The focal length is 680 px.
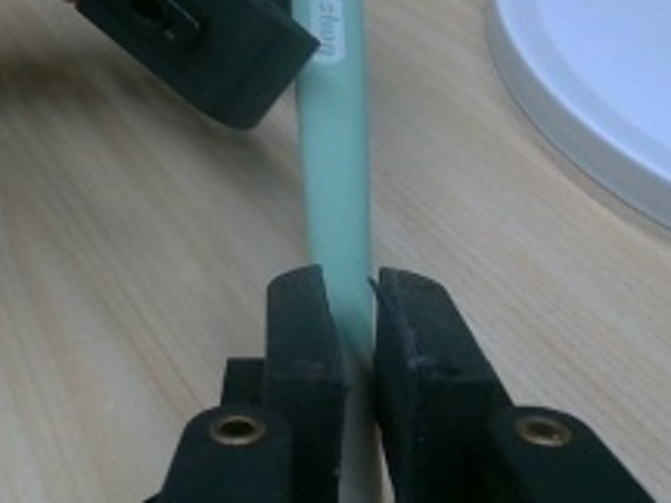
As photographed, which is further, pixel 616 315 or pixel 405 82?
pixel 405 82

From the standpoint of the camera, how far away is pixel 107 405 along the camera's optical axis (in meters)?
0.141

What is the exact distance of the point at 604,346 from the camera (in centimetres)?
15.0

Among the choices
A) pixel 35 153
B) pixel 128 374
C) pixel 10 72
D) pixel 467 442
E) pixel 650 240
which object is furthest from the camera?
pixel 10 72

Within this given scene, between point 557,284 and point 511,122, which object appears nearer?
point 557,284

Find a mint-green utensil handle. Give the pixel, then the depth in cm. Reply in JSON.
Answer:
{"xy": [333, 144], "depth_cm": 11.2}

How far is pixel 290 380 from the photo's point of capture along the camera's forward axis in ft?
0.227

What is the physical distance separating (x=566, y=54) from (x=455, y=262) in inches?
2.96

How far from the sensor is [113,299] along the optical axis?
158 millimetres

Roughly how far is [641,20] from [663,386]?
0.116 m

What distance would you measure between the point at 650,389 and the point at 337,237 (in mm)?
85

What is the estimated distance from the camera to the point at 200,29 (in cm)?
12.1

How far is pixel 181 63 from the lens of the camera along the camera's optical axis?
0.415 ft

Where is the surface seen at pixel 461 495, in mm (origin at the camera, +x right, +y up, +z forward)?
(13, -26, 72)

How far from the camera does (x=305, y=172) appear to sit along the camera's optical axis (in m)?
0.112

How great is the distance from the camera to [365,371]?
9.3 centimetres

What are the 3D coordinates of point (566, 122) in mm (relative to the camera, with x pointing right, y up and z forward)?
(60, 33, 180)
